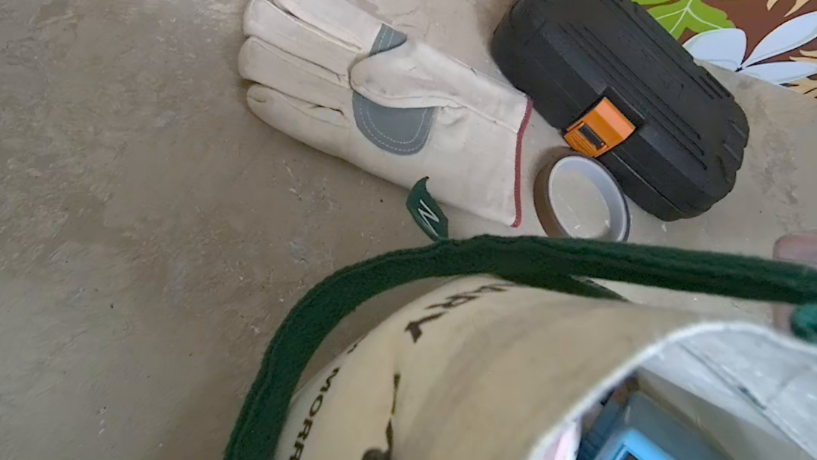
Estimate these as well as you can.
Looking through the camera, the pale work glove at pixel <355, 88> is about 38.5 centimeters away.
Based on the photo, the length of the pale work glove at pixel <355, 88> is estimated at 24.2 centimeters.
